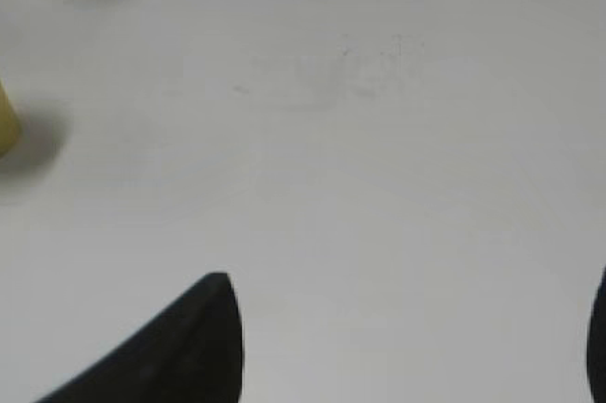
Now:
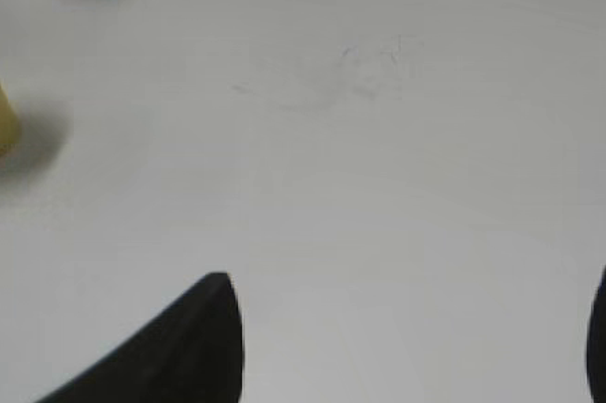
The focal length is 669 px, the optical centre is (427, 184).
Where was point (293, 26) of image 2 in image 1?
[293, 27]
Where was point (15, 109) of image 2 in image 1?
[16, 109]
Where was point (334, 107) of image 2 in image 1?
[333, 107]
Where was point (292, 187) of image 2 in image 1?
[291, 187]
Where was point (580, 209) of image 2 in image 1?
[578, 210]
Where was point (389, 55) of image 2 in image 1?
[388, 55]
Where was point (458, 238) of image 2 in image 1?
[457, 238]
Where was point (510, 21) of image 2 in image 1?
[509, 21]
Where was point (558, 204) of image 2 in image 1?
[556, 204]
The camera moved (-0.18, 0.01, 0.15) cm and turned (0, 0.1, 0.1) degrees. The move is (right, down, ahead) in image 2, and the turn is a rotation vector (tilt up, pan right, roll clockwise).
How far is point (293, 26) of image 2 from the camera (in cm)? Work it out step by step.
Same point in image 1: (293, 27)
Lens distortion: small
With the camera's turn undone = (293, 27) rotated by (0, -0.1, -0.1) degrees = (292, 27)
Parallax in x = 292 − 293 = -1 px, too small to triangulate
Depth ≈ 48.8 cm
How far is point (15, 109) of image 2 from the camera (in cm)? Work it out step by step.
Same point in image 1: (16, 109)
Lens distortion: small
With the camera's turn undone = (16, 109) rotated by (0, -0.1, -0.1) degrees = (14, 110)
Parallax in x = 14 − 15 = -1 px, too small to triangulate
Depth ≈ 42.9 cm
